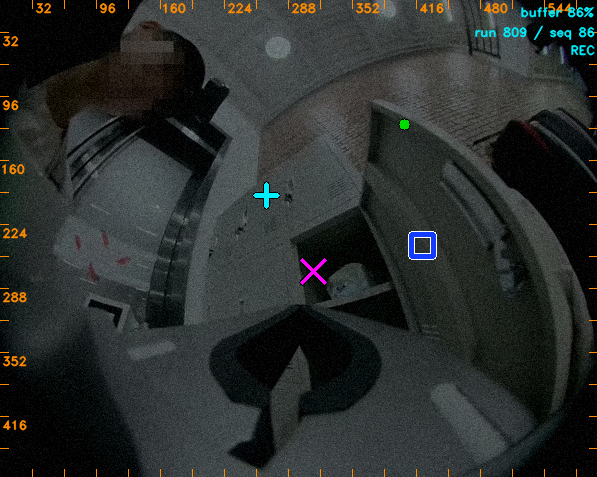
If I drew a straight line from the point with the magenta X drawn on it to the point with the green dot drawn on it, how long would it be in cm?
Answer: 43.8 cm
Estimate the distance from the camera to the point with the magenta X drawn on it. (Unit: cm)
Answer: 46.7 cm
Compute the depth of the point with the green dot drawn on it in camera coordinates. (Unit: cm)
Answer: 11.4 cm
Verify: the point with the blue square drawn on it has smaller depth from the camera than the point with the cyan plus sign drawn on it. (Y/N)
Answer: Y
